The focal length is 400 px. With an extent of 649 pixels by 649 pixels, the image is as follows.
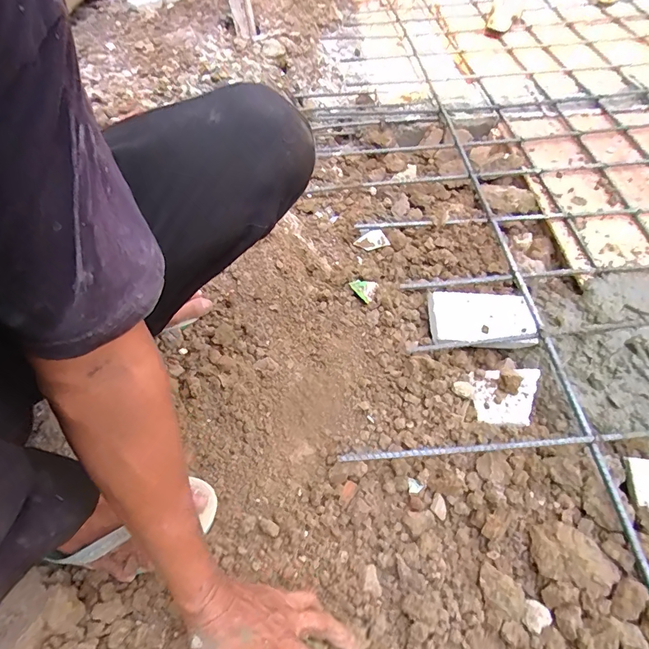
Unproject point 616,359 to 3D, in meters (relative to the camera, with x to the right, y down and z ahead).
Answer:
(0.508, 0.061, 0.688)

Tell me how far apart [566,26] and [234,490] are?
5.278 ft

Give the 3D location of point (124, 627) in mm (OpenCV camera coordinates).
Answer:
(-195, 295, 385)

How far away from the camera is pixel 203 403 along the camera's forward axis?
584 mm

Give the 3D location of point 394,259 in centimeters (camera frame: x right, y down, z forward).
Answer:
(15.4, -14.3, 86.6)

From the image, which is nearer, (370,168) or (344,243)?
(344,243)

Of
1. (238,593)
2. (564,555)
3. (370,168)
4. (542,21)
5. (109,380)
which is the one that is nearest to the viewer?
(109,380)

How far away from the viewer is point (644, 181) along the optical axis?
93.1 centimetres

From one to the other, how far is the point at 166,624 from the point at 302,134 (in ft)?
1.659

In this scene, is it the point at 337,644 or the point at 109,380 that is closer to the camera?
the point at 109,380

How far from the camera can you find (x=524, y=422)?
0.660m

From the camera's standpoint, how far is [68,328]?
24.1 cm

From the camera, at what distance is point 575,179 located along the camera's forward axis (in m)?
0.922

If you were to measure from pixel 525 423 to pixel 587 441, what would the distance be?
3.48 inches

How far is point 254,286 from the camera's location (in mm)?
735

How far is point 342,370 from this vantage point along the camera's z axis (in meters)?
0.714

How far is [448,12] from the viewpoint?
144.3cm

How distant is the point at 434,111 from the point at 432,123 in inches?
1.63

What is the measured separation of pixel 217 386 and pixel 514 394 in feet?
1.601

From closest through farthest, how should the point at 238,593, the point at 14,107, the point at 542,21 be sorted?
the point at 14,107
the point at 238,593
the point at 542,21

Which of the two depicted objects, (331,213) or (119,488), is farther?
(331,213)

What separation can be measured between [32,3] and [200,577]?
406 millimetres

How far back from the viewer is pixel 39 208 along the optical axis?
0.200 m
